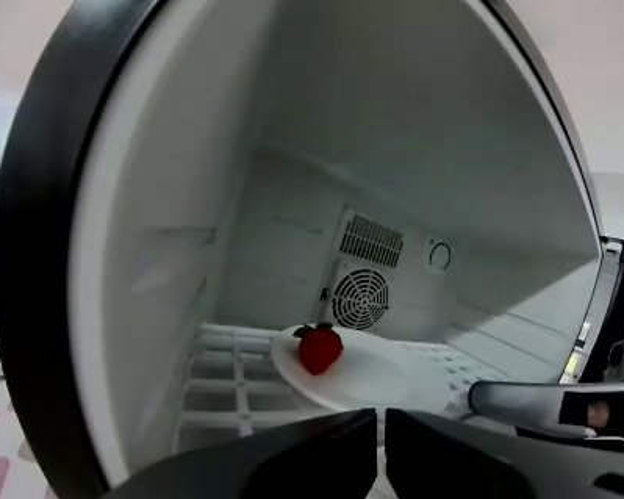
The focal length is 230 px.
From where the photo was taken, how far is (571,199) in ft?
0.346

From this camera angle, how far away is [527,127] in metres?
0.084

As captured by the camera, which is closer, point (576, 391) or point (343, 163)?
point (576, 391)

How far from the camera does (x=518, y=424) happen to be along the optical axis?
7.9 centimetres

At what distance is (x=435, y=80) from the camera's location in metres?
0.093

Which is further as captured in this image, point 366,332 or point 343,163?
point 366,332

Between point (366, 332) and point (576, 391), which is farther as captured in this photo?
point (366, 332)

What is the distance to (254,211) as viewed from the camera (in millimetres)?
240

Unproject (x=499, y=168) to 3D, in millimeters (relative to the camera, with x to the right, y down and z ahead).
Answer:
(122, -63, 128)

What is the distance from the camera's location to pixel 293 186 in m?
0.249

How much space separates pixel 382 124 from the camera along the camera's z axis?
0.486 ft

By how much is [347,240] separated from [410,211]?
94 millimetres

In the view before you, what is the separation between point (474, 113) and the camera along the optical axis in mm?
99

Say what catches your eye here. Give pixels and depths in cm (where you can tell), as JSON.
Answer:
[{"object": "white wire shelf", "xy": [227, 369]}, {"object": "open fridge", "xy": [398, 165], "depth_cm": 19.3}, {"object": "white plate", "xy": [377, 373]}]

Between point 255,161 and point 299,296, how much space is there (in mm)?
144

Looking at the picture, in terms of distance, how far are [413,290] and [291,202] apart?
0.669ft

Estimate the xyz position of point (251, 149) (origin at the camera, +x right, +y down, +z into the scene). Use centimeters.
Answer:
(-5.8, -9.2, 22.3)

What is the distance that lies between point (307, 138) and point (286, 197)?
6.4 cm
